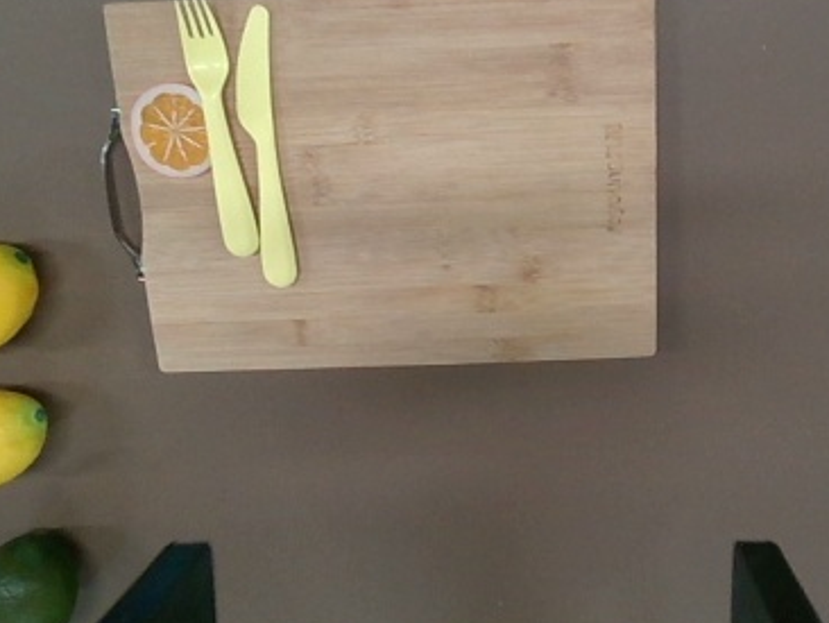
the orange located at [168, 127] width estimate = 4.5cm
